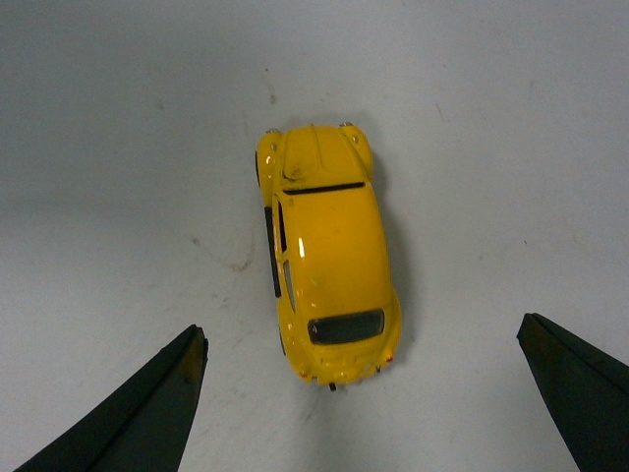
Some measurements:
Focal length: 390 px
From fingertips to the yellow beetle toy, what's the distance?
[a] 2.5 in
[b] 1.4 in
[b] 1.4 in
